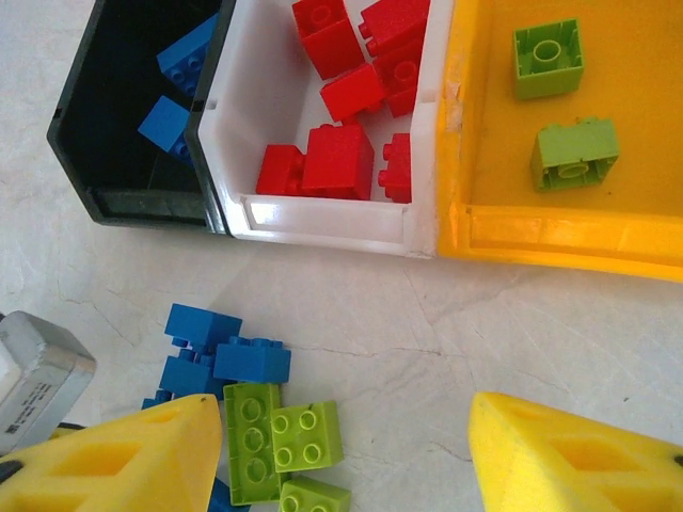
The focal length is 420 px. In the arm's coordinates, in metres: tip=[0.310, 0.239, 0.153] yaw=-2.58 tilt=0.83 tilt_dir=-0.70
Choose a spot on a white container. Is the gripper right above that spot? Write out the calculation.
White container: at (321, 219)
Where the gripper would land: (428, 403)
Error right in the picture ≈ -0.042 m
Error up in the picture ≈ 0.093 m
Picture right, in the arm's axes = (cos(yaw), sin(yaw)) = (cos(-2.58), sin(-2.58)) = (-0.846, -0.533)
Picture up, in the arm's axes = (-sin(yaw), cos(yaw)) = (0.533, -0.846)
Move = error right · picture right + error up · picture up = -0.042 · (-0.846, -0.533) + 0.093 · (0.533, -0.846) = (0.085, -0.056) m
New position = tip + move = (0.310, 0.239) + (0.085, -0.056) = (0.395, 0.183) m
Length of the move = √(0.085² + (-0.056)²) = 0.102 m
Lined up (within 0.02 m)? 0.102 ≥ 0.02, so no
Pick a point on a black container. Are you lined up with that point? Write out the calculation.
Black container: at (118, 140)
Where the gripper would land: (428, 403)
Error right in the picture ≈ -0.197 m
Error up in the picture ≈ 0.178 m
Picture right, in the arm's axes = (cos(yaw), sin(yaw)) = (cos(-2.58), sin(-2.58)) = (-0.846, -0.533)
Picture up, in the arm's axes = (-sin(yaw), cos(yaw)) = (0.533, -0.846)
Move = error right · picture right + error up · picture up = -0.197 · (-0.846, -0.533) + 0.178 · (0.533, -0.846) = (0.262, -0.046) m
New position = tip + move = (0.310, 0.239) + (0.262, -0.046) = (0.572, 0.193) m
Length of the move = √(0.262² + (-0.046)²) = 0.266 m
Lined up (within 0.02 m)? 0.266 ≥ 0.02, so no
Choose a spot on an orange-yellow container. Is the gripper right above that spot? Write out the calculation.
Orange-yellow container: at (640, 107)
Where the gripper would land: (428, 403)
Error right in the picture ≈ 0.122 m
Error up in the picture ≈ 0.144 m
Picture right, in the arm's axes = (cos(yaw), sin(yaw)) = (cos(-2.58), sin(-2.58)) = (-0.846, -0.533)
Picture up, in the arm's axes = (-sin(yaw), cos(yaw)) = (0.533, -0.846)
Move = error right · picture right + error up · picture up = 0.122 · (-0.846, -0.533) + 0.144 · (0.533, -0.846) = (-0.026, -0.187) m
New position = tip + move = (0.310, 0.239) + (-0.026, -0.187) = (0.284, 0.052) m
Length of the move = √((-0.026)² + (-0.187)²) = 0.189 m
Lined up (within 0.02 m)? 0.189 ≥ 0.02, so no
